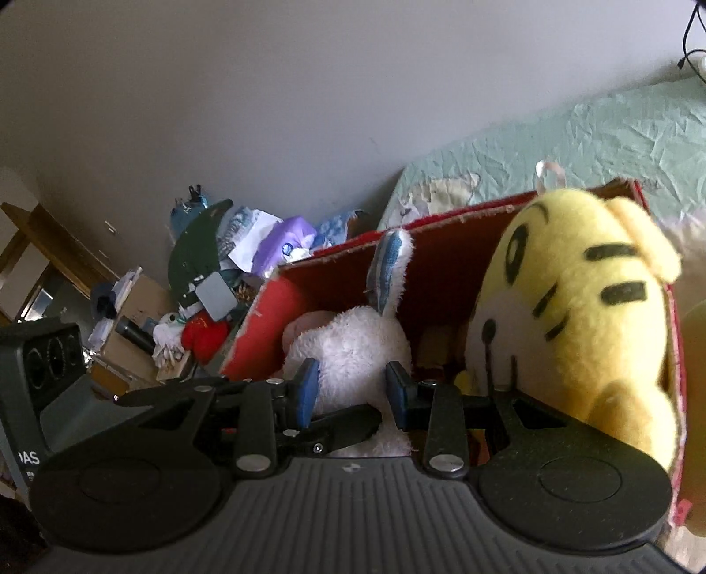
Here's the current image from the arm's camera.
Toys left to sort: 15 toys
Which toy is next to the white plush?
The yellow tiger plush

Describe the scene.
A black gripper with blue-tipped fingers reaches toward a fluffy white plush toy in an open red-edged box. A big yellow tiger plush is also in the box. Behind it are a plain grey wall, a pale green surface and a clutter of household items.

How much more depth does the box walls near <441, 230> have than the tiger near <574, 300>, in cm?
approx. 11.5 centimetres

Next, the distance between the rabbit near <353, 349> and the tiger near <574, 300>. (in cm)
approx. 9.3 centimetres

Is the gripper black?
Yes, mostly black

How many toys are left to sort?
15 toys

